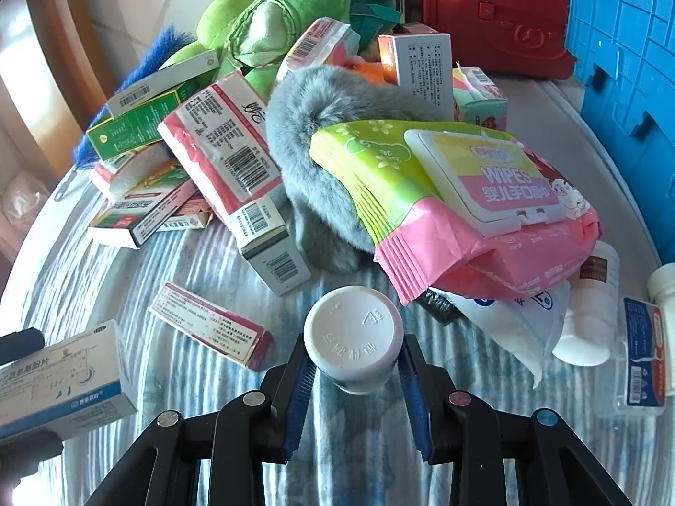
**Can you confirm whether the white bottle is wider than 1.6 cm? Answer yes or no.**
Yes.

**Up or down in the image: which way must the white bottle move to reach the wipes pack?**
up

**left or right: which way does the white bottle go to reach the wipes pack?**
right

